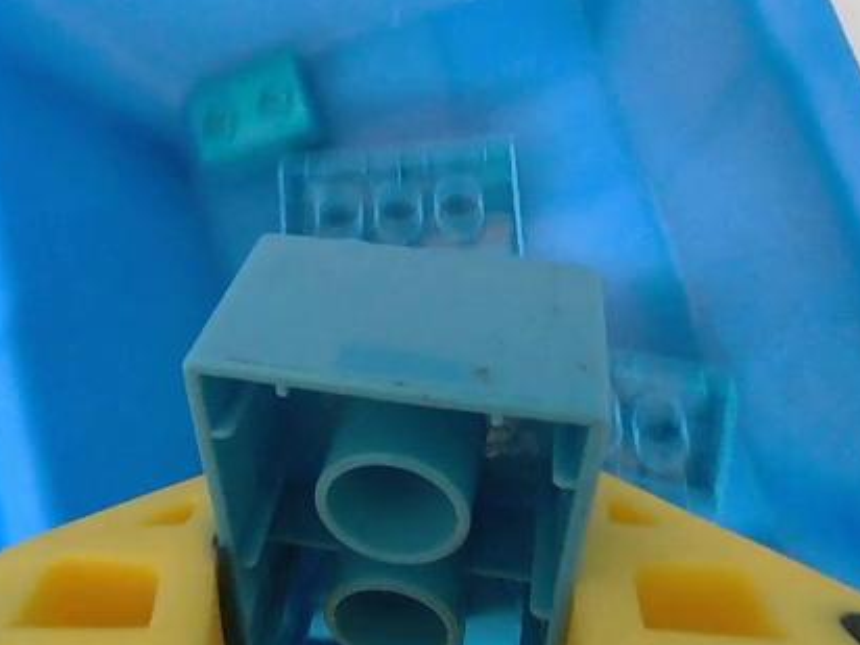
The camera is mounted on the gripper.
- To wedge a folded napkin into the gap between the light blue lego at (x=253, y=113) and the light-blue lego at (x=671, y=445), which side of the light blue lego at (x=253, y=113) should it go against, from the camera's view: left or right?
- right
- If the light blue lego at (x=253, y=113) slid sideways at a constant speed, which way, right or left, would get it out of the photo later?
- right
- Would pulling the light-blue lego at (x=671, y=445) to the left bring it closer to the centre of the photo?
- yes
